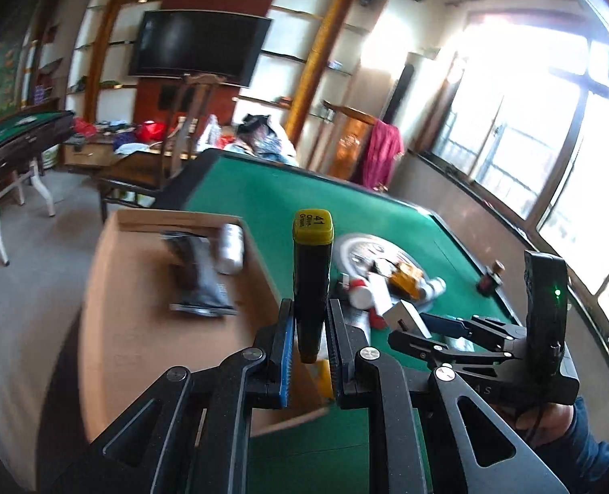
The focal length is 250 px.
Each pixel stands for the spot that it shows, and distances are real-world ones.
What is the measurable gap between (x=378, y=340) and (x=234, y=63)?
2.199 metres

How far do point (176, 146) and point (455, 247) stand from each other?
1.219m

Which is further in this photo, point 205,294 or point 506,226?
point 506,226

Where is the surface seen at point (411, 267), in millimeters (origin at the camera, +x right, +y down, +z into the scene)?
(204, 40, 446)

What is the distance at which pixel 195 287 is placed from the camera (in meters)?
0.240

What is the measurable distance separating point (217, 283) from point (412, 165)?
220.6 centimetres

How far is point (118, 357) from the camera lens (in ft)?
0.551

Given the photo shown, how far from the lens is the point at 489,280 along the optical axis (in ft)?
1.657

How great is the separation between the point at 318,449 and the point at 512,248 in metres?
1.476

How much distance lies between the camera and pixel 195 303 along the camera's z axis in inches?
9.13

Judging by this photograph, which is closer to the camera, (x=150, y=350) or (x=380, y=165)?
(x=150, y=350)

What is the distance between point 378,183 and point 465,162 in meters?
0.953

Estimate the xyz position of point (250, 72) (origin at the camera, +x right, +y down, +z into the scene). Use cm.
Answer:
(-46.0, -146.3, 166.8)

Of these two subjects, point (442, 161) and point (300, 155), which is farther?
point (300, 155)

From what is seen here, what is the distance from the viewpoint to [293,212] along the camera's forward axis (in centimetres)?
53.5

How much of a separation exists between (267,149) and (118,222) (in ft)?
5.546

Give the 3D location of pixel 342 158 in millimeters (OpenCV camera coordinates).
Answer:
(219, -516, 1375)

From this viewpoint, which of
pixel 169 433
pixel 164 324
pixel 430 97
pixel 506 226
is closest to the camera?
pixel 169 433

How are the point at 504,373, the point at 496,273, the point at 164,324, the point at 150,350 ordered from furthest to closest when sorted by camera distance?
the point at 496,273, the point at 164,324, the point at 150,350, the point at 504,373

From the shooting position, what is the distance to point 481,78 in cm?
127.0

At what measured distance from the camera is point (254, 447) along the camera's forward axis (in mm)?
163

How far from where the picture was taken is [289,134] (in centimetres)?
210.2

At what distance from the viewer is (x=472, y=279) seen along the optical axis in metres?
0.570
